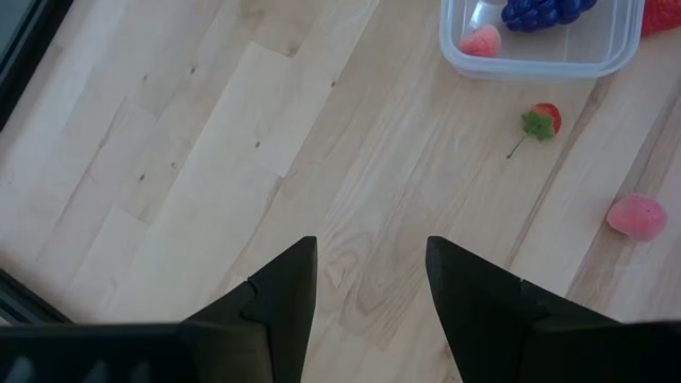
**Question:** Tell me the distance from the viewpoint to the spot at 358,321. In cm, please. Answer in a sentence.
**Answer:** Looking through the camera, the spot at 358,321 is about 27.3 cm away.

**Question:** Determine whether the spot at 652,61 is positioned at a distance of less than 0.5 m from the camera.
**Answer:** Yes

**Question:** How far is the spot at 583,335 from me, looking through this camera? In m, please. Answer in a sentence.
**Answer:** The distance between the lens and the spot at 583,335 is 0.046 m.

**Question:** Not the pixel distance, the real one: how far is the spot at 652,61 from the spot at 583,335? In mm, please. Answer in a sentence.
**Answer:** The Euclidean distance from the spot at 652,61 to the spot at 583,335 measures 316 mm.

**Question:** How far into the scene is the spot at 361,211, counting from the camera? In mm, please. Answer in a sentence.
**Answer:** Looking through the camera, the spot at 361,211 is about 283 mm away.

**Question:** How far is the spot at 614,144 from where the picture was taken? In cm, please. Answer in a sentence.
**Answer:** Relative to the camera, the spot at 614,144 sits at a depth of 25.6 cm.

